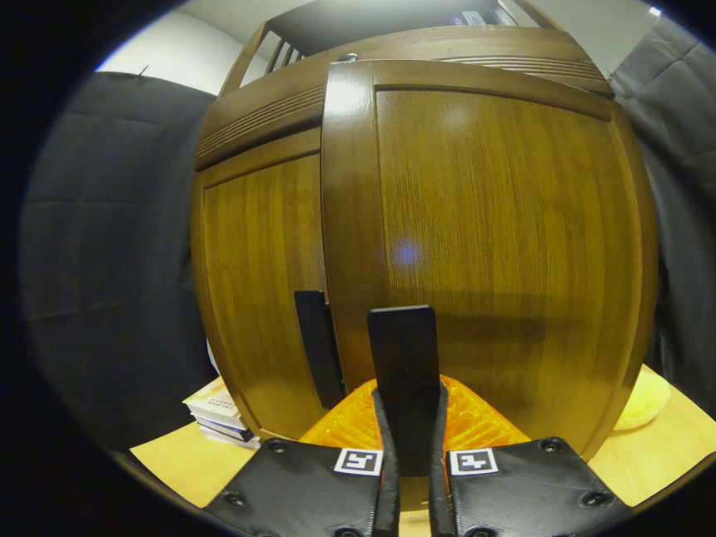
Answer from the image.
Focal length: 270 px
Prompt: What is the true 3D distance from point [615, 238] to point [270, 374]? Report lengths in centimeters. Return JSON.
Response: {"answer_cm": 42.3}

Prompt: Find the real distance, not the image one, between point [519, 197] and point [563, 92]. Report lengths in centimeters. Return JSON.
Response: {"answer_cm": 13.9}

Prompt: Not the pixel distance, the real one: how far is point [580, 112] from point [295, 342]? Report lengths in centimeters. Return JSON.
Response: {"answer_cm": 39.7}

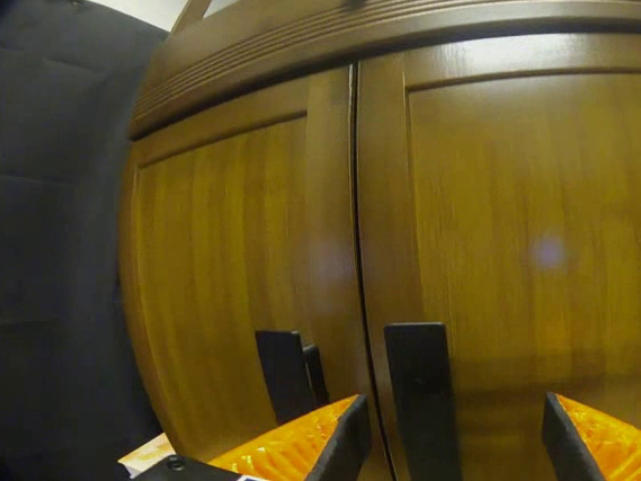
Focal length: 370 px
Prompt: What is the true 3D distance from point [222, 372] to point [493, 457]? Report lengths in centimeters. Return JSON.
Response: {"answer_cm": 20.8}

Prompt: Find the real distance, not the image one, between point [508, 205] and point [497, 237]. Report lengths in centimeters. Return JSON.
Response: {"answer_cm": 2.0}

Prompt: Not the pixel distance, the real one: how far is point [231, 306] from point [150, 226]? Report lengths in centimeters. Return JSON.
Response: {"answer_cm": 13.0}

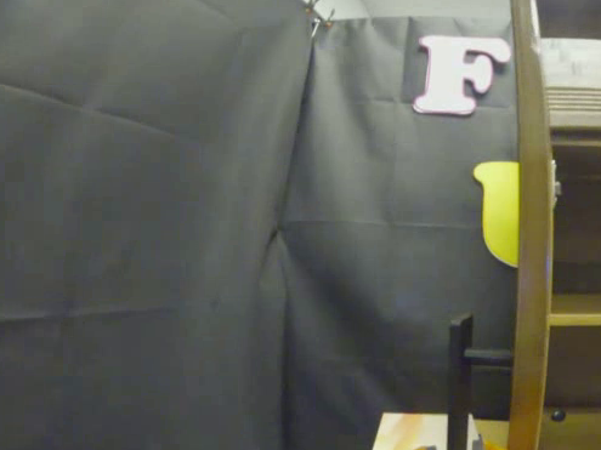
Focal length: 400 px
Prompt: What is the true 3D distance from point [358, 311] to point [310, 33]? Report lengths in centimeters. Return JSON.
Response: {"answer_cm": 109.6}

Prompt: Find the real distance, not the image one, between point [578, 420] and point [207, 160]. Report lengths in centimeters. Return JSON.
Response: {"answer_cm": 103.8}

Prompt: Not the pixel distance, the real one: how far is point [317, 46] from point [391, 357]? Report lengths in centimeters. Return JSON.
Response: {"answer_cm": 118.2}

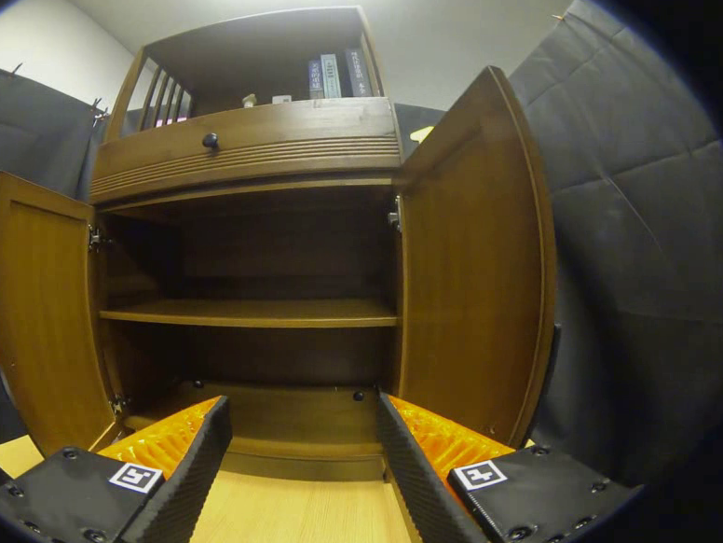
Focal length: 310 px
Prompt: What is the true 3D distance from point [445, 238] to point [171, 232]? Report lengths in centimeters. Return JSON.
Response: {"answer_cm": 70.7}

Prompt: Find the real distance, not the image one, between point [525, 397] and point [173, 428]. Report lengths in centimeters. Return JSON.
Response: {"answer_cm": 17.9}

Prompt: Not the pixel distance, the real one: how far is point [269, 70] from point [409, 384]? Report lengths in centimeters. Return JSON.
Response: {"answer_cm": 94.9}

